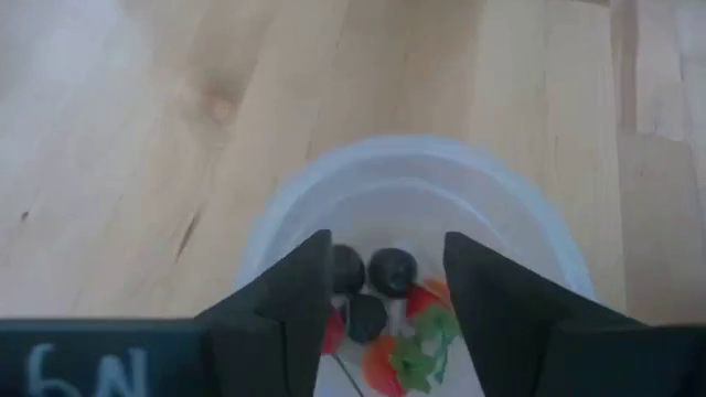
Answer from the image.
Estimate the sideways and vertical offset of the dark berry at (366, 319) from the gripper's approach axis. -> 0.4 centimeters left, 4.5 centimeters down.
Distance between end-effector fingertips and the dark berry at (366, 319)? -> 5.3 centimeters.
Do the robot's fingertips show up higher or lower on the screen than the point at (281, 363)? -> Higher.
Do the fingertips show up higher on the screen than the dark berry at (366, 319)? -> Yes.
